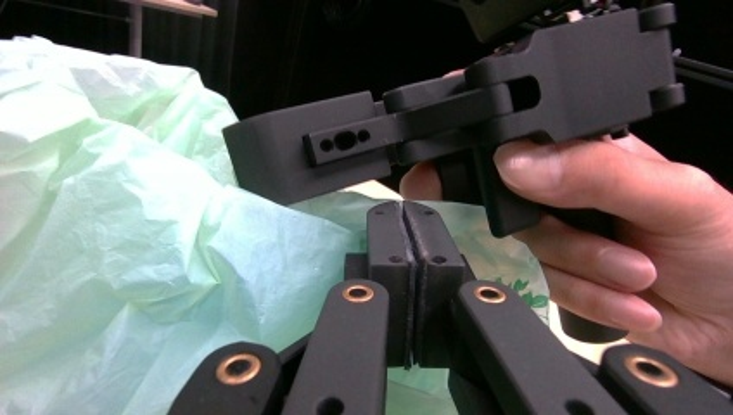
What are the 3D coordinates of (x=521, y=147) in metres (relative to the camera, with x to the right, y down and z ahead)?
(0.046, -0.018, 0.112)

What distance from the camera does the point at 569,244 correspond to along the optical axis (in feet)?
0.487

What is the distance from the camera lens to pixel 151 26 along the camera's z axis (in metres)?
2.055

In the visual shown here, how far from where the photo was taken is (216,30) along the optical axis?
221.9 cm

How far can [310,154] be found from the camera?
0.351 feet

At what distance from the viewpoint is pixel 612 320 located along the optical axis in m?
0.153

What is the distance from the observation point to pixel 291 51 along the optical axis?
60.42 inches

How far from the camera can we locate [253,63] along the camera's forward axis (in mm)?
1485

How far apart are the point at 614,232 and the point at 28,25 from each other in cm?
236.2

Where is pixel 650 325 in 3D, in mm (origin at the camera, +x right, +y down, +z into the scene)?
(114, 48, 150)

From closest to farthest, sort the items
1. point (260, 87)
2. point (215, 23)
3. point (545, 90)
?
point (545, 90) → point (260, 87) → point (215, 23)

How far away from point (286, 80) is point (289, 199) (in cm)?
159.5

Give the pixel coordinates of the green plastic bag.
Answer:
(517, 289)

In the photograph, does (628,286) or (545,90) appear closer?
(545,90)

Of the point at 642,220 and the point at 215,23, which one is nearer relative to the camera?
the point at 642,220

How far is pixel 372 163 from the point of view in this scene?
0.369 ft

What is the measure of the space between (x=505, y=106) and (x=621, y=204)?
0.061m

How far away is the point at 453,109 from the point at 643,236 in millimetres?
100
